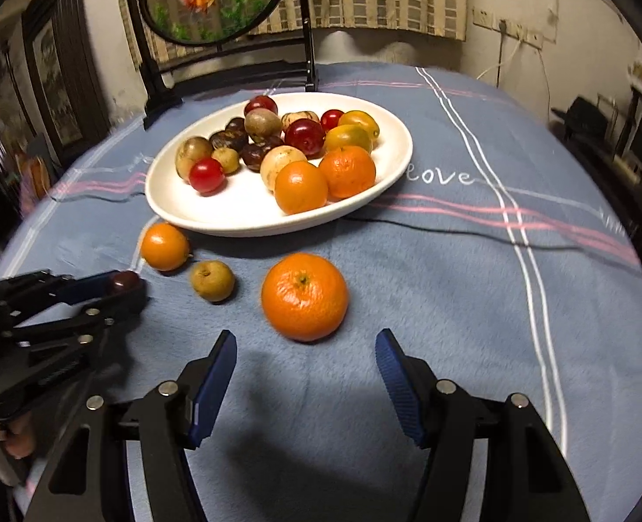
The estimated depth of the spot at pixel <472, 280> from the camera is 16 centimeters.
The estimated depth of the spot at pixel <419, 185> from the camera is 22 centimeters.
The estimated depth of the spot at pixel <251, 411> from the camera is 12 centimeters.
The estimated depth of the spot at pixel <465, 397> from the camera is 7 centimeters.
The estimated depth of the spot at pixel <415, 140> from the camera is 26 centimeters.
The estimated depth of the spot at pixel <447, 183> from the camera is 21 centimeters.
The distance of the spot at pixel <251, 411> from the spot at pixel <465, 397> is about 10 centimeters.
